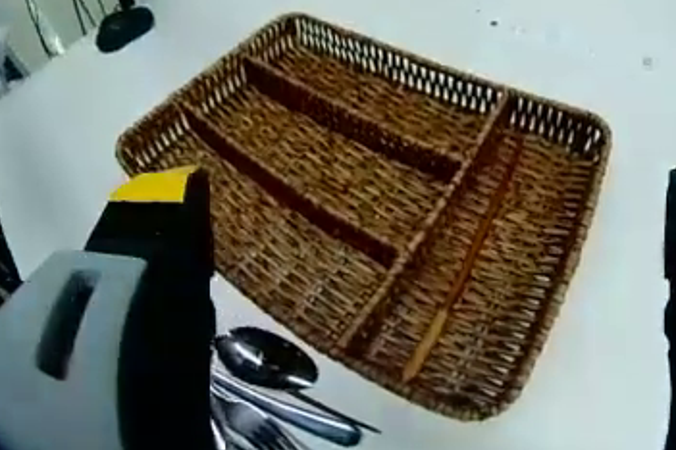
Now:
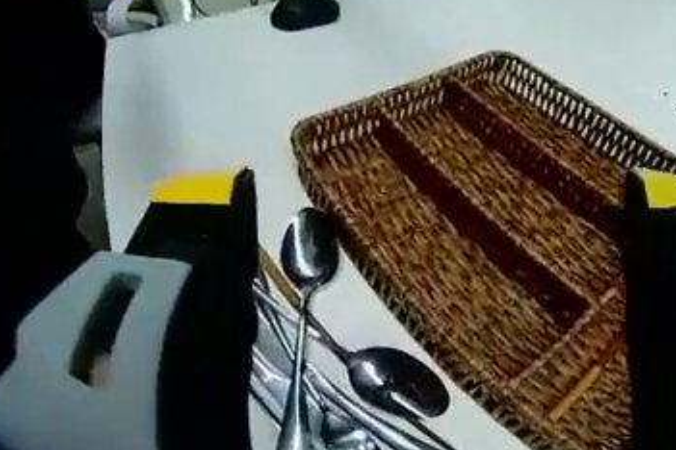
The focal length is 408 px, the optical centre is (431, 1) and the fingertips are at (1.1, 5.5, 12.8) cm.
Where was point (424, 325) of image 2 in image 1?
[268, 299]
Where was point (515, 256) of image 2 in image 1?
[323, 216]
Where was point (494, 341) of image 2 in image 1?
[335, 302]
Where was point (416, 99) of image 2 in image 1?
[219, 83]
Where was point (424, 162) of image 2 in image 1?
[226, 145]
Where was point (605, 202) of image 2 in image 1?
[406, 141]
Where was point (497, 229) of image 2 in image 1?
[296, 193]
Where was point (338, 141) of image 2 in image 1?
[163, 145]
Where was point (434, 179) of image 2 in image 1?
[241, 159]
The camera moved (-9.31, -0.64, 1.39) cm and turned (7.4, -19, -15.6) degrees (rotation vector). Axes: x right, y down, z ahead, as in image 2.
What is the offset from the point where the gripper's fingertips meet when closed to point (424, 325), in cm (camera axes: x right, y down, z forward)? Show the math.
Same point in image 1: (268, 299)
Lens distortion: too large to triangulate
Estimated depth ≈ 18.1 cm
Right of the camera ≈ -0.4 cm
Down from the camera ≈ 18.9 cm
Offset = (right, down, depth) − fingertips = (-0.4, 18.9, 18.1) − (1.1, 5.5, 12.8) = (-1.5, 13.4, 5.3) cm
Between the fingers? no
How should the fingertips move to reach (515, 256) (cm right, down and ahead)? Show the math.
Same point in image 1: (323, 216)
Lens distortion: too large to triangulate
Estimated depth ≈ 23.4 cm
Right of the camera ≈ 5.7 cm
Down from the camera ≈ 17.5 cm
Offset = (right, down, depth) − fingertips = (5.7, 17.5, 23.4) − (1.1, 5.5, 12.8) = (4.6, 12.0, 10.6) cm
Between the fingers? no
